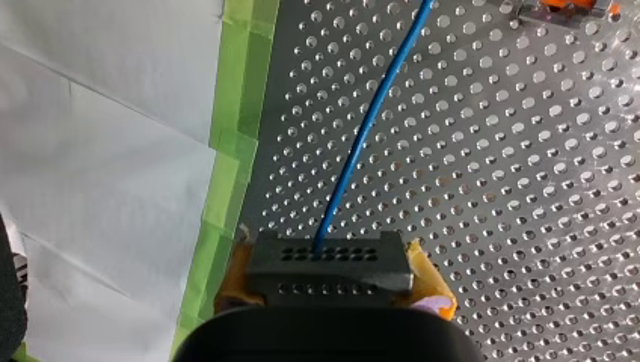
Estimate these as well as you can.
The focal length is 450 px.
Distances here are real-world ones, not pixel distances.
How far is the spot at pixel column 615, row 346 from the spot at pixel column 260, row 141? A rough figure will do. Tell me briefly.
The distance is about 36 centimetres.
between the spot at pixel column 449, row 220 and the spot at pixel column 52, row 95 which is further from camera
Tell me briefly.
The spot at pixel column 52, row 95, it's more distant.
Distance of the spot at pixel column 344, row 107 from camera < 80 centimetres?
yes
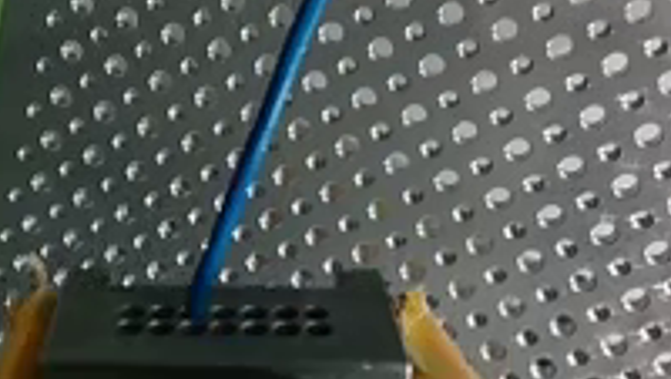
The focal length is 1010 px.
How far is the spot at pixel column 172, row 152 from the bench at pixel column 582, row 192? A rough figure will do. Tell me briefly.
The distance is about 16 centimetres.
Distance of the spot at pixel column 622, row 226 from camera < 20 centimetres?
no
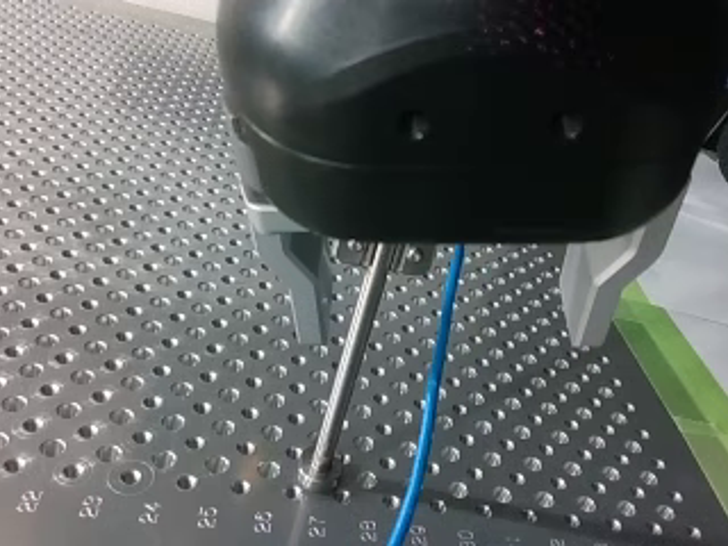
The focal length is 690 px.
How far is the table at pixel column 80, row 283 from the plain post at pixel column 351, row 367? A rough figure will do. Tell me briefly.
The distance is about 17 centimetres.
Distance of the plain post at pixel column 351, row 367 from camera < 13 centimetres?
no
